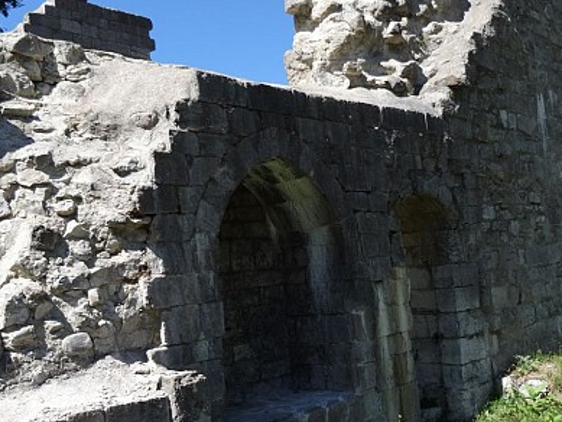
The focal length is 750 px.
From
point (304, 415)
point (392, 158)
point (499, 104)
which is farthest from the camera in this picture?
point (499, 104)

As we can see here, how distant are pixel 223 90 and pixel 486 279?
14.3 feet

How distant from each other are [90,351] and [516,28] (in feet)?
24.2

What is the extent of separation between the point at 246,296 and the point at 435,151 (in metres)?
2.68

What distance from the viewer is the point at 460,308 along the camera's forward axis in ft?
27.3

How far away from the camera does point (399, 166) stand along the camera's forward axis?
25.7 feet

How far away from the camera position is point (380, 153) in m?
7.60

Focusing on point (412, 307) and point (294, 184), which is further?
point (412, 307)

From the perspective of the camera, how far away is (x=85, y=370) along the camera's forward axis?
5.27m

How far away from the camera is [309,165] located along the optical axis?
6824 mm

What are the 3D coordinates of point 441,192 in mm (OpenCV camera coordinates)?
(1812, -205, 8341)

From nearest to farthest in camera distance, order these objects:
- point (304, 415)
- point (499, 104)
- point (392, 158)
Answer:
point (304, 415) < point (392, 158) < point (499, 104)

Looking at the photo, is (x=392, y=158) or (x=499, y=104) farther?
(x=499, y=104)

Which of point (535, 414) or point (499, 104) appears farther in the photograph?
point (499, 104)

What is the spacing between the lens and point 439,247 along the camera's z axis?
27.8ft

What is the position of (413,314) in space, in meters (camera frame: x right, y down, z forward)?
(1.56, 1.21, 8.66)

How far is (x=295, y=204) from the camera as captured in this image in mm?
7325

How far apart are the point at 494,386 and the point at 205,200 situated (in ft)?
15.5

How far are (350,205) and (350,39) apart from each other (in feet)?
8.51

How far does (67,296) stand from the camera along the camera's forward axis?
533 centimetres

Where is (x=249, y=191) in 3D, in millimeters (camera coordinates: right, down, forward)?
(-322, -202, 7782)

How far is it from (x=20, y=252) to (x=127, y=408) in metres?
1.30

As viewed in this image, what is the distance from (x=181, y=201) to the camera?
572 centimetres
